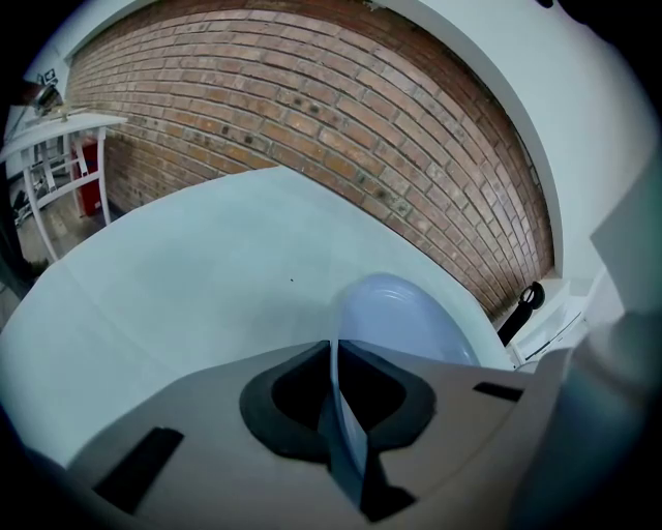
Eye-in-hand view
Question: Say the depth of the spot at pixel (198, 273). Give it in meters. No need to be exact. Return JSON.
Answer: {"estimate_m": 0.10}

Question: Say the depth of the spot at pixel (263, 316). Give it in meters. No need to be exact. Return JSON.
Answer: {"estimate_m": 0.11}

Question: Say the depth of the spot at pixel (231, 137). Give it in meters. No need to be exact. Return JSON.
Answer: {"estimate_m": 0.39}

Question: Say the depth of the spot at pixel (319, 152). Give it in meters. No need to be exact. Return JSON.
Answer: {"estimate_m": 0.43}

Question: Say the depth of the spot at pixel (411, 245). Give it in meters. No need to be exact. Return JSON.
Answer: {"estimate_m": 0.55}

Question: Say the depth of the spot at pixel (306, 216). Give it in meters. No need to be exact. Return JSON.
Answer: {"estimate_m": 0.27}

